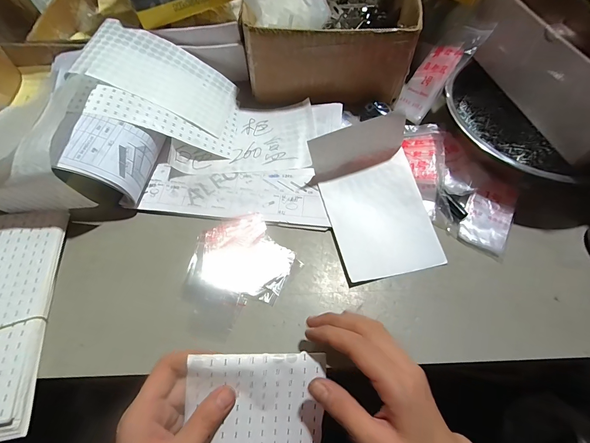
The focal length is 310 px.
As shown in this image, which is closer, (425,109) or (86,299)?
(86,299)

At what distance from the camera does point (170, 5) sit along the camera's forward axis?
0.459m

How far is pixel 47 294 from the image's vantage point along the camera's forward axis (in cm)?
34.5

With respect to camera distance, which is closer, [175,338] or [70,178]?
[175,338]

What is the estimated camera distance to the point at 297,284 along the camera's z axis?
359 mm

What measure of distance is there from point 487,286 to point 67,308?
19.29 inches

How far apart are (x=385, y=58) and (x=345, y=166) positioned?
17.8 cm

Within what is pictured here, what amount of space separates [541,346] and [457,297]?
0.307 ft

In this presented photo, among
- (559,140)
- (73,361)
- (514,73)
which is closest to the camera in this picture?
(73,361)

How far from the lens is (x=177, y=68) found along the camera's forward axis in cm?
46.0

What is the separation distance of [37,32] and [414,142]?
24.72 inches

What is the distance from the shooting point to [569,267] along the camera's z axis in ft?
1.218

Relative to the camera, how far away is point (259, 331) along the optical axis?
33.4 cm

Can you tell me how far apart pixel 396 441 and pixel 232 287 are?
212 mm

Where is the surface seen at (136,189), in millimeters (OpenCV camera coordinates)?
(-204, -41, 391)

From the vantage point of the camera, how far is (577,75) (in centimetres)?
35.0

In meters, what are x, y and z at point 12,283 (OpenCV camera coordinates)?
(-0.320, 0.070, 0.346)

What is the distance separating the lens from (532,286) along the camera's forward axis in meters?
0.365

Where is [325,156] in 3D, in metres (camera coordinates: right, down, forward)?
(0.040, -0.085, 0.398)

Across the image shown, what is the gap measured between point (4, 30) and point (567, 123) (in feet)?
2.857

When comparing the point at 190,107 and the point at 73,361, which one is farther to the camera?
the point at 190,107

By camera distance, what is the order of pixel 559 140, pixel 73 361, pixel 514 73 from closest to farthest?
pixel 73 361 < pixel 559 140 < pixel 514 73

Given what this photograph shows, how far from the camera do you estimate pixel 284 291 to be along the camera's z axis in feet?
1.162
